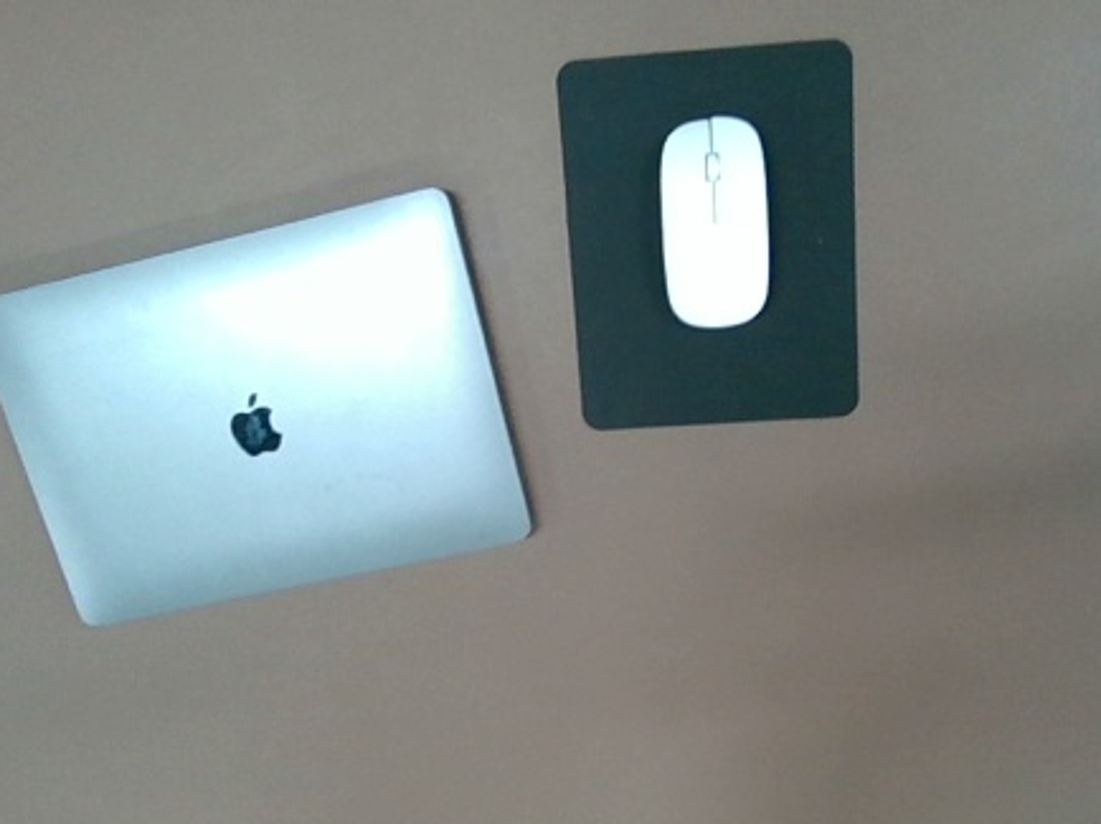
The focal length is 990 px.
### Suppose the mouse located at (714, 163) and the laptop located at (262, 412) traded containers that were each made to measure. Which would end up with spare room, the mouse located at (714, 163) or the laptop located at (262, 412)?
the mouse

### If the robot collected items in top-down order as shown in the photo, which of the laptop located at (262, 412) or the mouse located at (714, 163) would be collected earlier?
the mouse

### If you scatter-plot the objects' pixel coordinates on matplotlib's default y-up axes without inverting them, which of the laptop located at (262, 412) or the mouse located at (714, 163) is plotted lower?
the mouse

